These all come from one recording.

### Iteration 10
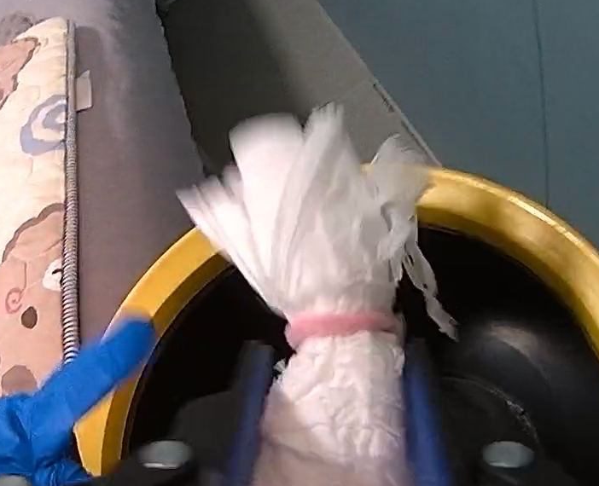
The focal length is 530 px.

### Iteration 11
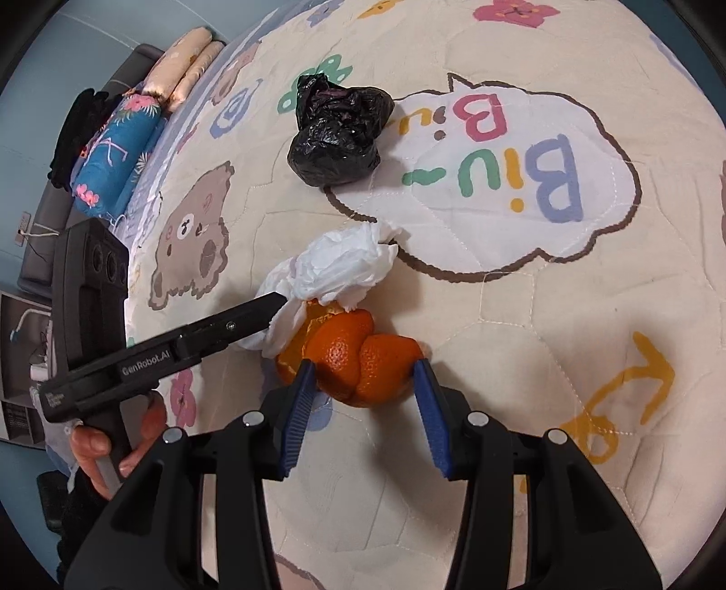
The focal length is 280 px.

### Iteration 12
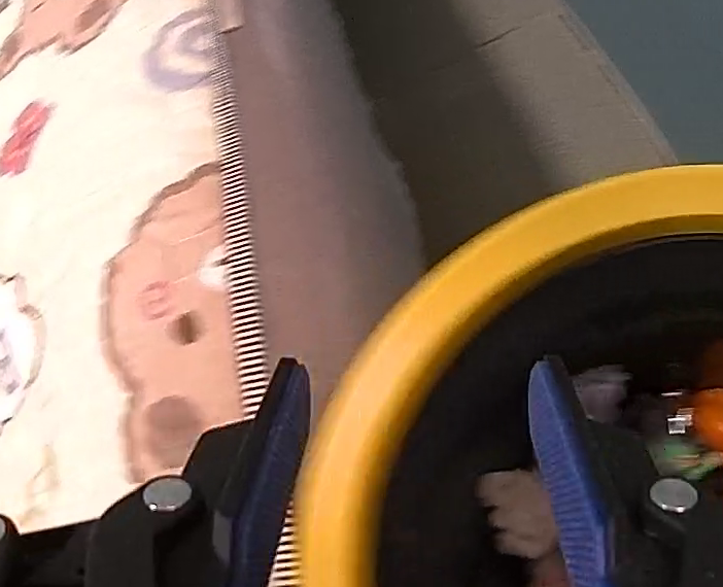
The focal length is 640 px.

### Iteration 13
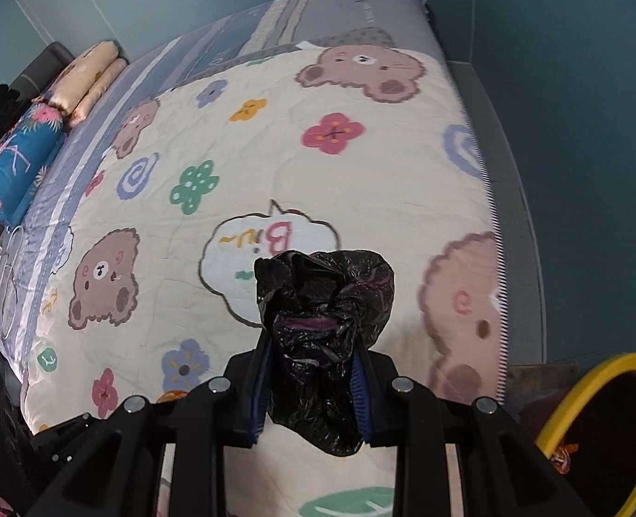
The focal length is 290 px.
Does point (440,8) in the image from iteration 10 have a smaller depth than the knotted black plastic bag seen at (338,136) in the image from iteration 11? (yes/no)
no
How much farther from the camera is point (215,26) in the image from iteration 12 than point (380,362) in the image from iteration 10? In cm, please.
34.5 centimetres
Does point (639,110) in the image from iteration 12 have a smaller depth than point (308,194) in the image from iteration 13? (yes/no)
no
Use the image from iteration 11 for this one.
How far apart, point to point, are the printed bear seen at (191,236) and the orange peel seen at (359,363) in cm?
29.8 centimetres
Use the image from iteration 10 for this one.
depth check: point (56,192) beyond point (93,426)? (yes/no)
yes
